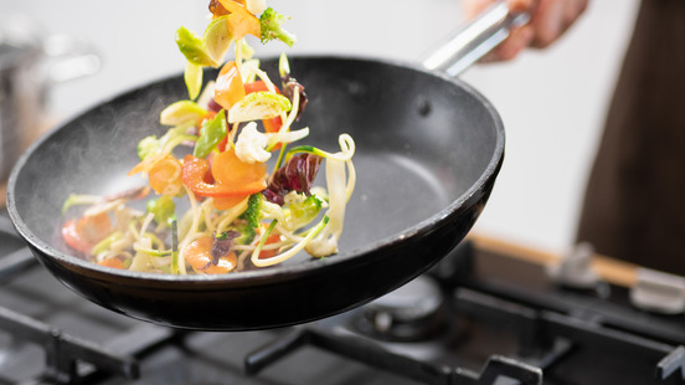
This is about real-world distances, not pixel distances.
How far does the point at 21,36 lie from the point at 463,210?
0.79 metres

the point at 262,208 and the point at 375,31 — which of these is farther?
the point at 375,31

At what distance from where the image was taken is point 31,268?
3.60ft

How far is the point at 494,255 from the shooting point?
1.14m

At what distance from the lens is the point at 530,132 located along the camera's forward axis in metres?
2.44

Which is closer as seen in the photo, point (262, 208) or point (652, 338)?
point (262, 208)

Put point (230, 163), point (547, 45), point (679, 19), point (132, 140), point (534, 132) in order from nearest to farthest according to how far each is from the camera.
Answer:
point (230, 163) → point (132, 140) → point (547, 45) → point (679, 19) → point (534, 132)

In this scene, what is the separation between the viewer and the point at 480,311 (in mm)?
968

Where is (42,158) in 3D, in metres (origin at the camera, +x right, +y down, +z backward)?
(-0.23, -0.03, -0.81)

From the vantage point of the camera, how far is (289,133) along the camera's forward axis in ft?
2.33

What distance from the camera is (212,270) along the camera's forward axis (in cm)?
70

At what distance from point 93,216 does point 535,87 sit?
173 centimetres

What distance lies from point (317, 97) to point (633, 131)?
2.34ft

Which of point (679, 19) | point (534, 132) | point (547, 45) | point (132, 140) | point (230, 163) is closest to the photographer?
point (230, 163)

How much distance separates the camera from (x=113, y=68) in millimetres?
2924

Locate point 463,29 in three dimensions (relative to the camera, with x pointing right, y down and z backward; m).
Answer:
(0.11, -0.14, -0.92)

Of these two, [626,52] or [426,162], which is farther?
[626,52]

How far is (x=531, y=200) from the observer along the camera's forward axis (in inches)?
101

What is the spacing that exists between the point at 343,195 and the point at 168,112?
145 millimetres

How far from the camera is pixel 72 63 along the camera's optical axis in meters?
1.32

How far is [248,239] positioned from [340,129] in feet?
0.65

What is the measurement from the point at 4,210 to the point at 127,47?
1.74 meters

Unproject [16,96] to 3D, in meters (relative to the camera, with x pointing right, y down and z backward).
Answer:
(-0.37, -0.11, -1.20)
